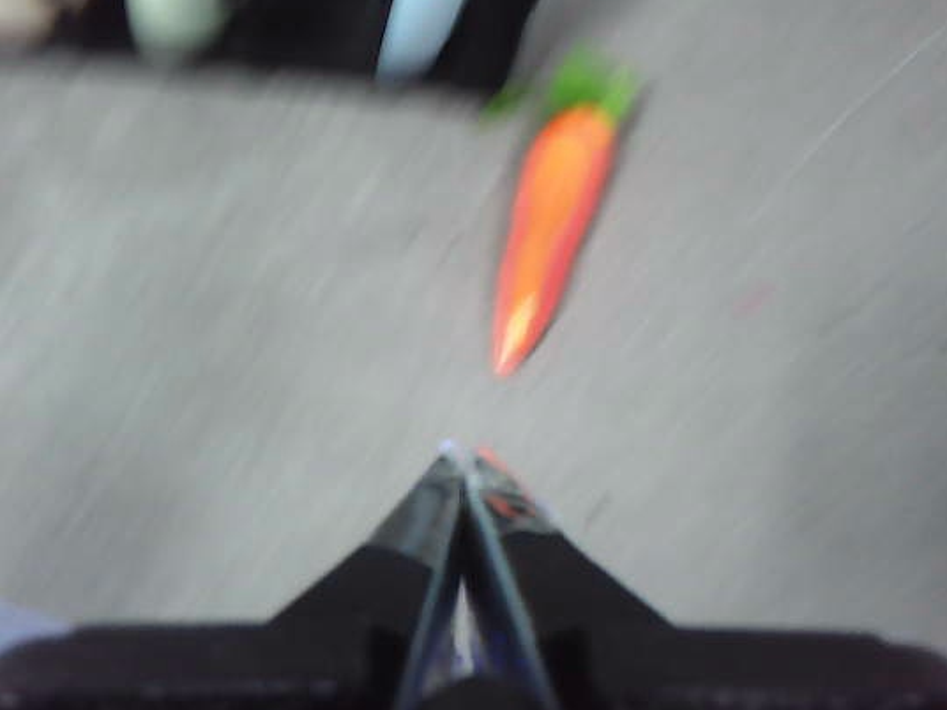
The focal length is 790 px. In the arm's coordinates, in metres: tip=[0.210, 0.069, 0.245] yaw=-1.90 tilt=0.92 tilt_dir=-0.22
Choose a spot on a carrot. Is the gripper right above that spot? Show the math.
Carrot: at (569, 156)
Spot straight below the gripper: (537, 669)
Offset right in the picture ~ 0.028 m
Offset up in the picture ~ 0.238 m
Picture right, in the arm's axes = (cos(yaw), sin(yaw)) = (cos(-1.90), sin(-1.90)) = (-0.323, -0.946)
Picture up, in the arm's axes = (-sin(yaw), cos(yaw)) = (0.946, -0.323)
Move = offset right * picture right + offset up * picture up = 0.028 * (-0.323, -0.946) + 0.238 * (0.946, -0.323) = (0.216, -0.103) m
Goal = tip + move = (0.210, 0.069) + (0.216, -0.103) = (0.426, -0.034) m
Length of the move = sqrt(0.216**2 + (-0.103)**2) = 0.239 m
Lined up (within 0.02 m)? 0.239 >= 0.02, so no
